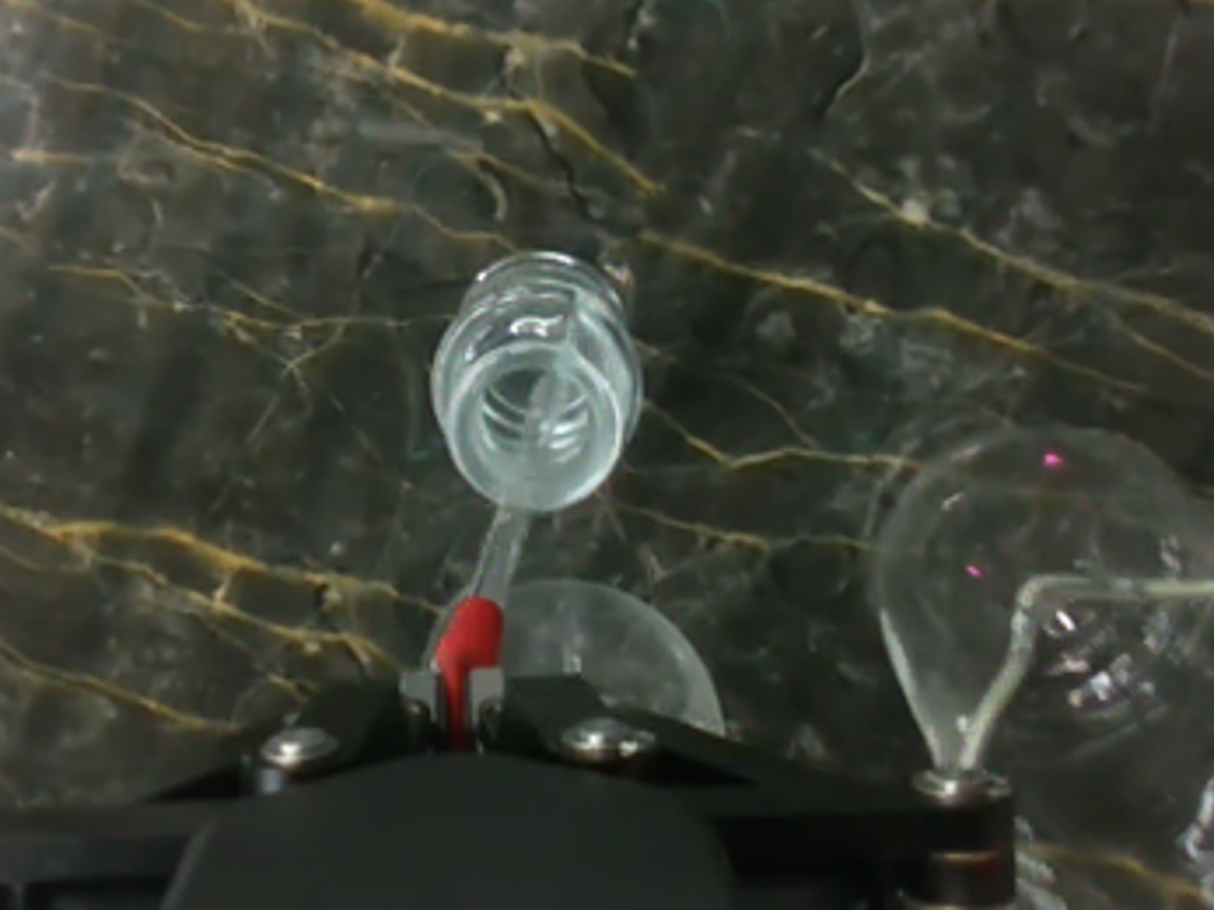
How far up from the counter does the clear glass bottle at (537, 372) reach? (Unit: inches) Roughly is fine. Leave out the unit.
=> 3
